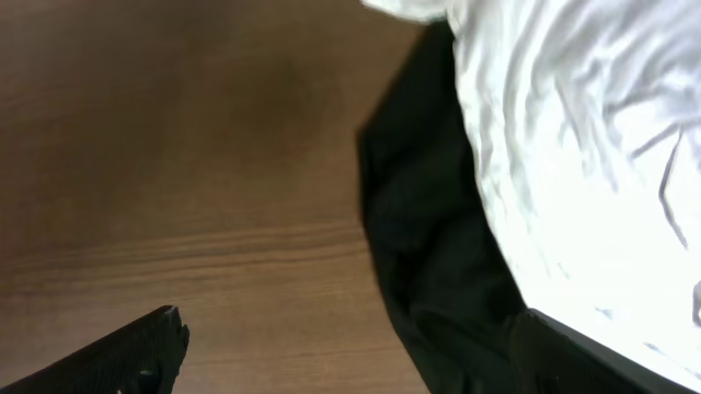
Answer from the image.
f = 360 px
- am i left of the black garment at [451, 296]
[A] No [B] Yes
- B
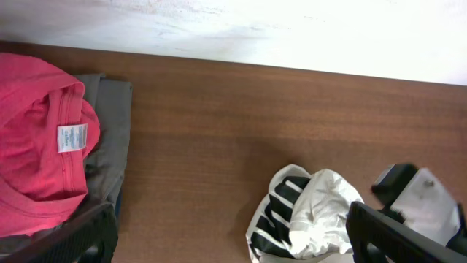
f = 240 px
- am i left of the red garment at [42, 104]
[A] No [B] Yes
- A
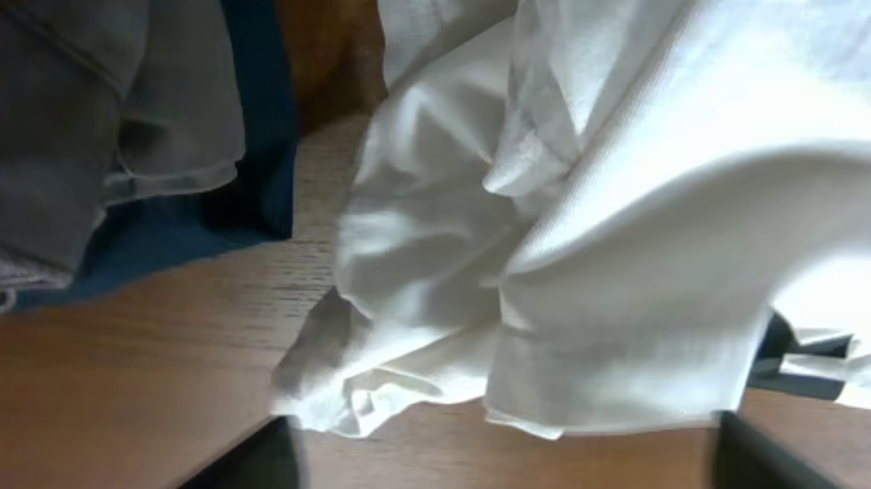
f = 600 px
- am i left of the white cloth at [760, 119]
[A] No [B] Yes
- B
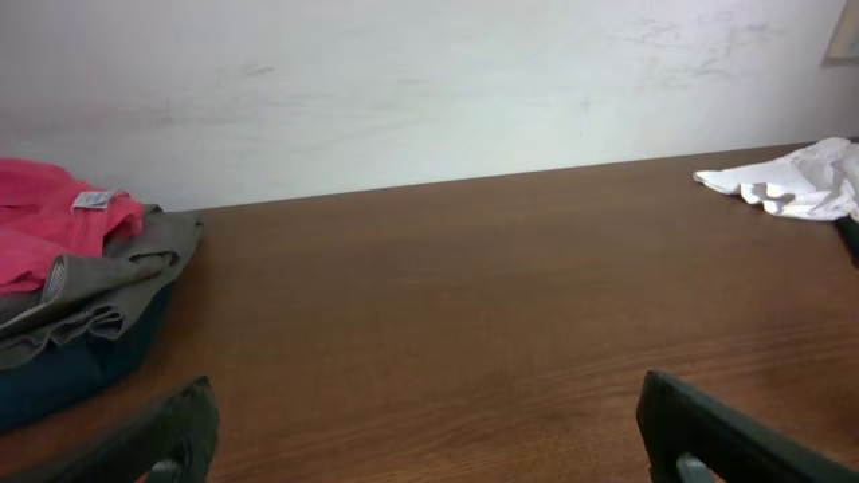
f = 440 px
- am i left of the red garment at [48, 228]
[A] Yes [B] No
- B
